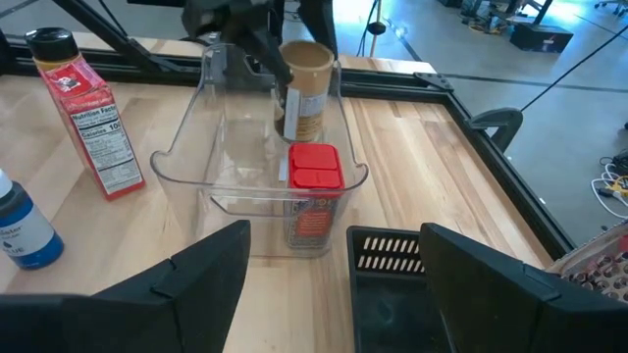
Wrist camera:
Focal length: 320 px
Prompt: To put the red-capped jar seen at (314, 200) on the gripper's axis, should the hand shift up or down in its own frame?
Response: down

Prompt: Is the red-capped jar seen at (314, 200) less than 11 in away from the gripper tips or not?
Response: yes

